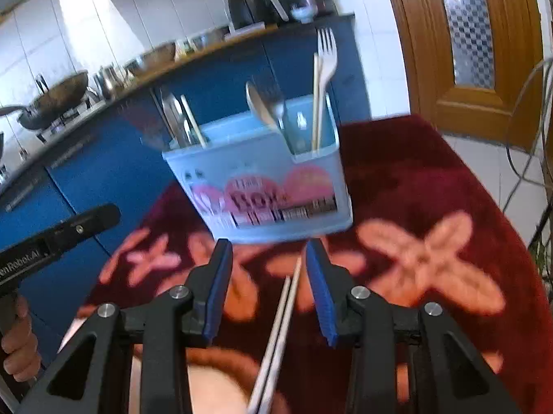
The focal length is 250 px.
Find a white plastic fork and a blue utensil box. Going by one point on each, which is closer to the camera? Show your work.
White plastic fork: pixel (327, 50), depth: about 23.5 cm
Blue utensil box: pixel (254, 192), depth: about 26.5 cm
Comparison: 23.5 < 26.5
Closer: white plastic fork
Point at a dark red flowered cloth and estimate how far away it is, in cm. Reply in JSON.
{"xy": [429, 234], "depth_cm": 22.4}
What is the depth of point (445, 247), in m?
0.201
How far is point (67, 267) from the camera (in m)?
0.541
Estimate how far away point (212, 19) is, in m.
1.192
